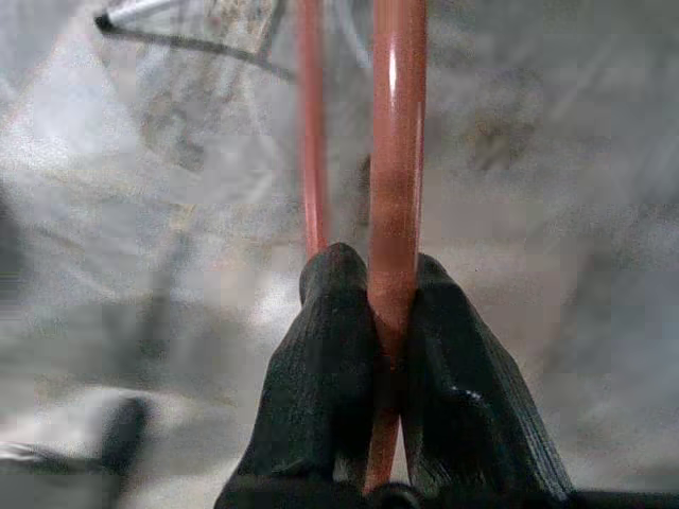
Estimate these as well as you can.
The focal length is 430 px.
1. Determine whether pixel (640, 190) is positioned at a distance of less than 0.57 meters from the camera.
No
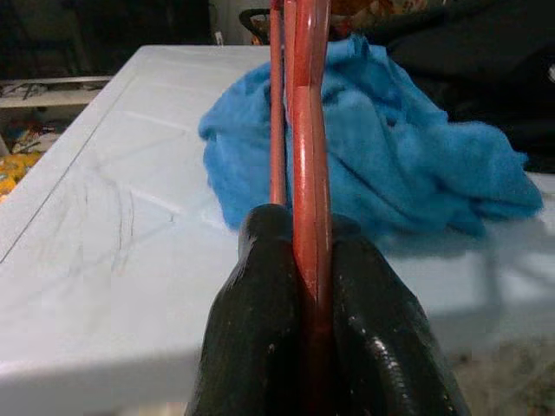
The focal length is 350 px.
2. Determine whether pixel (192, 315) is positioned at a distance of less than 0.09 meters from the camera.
No
